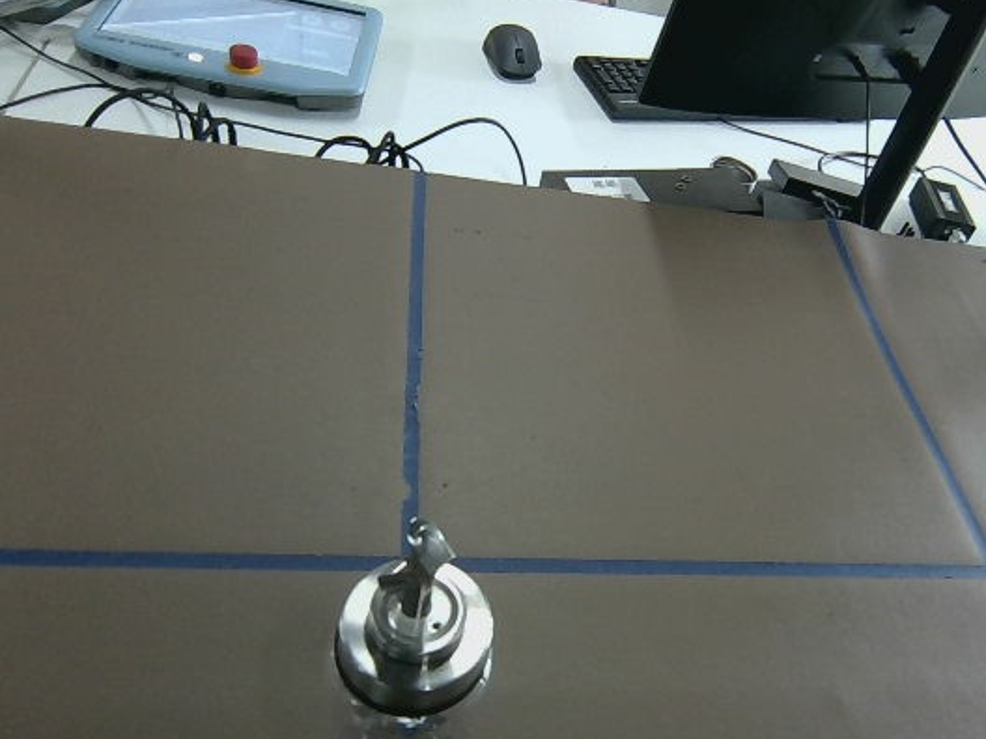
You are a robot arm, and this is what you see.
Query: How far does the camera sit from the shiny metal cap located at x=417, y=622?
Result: 281 mm
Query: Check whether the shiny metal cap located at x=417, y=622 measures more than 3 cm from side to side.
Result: yes
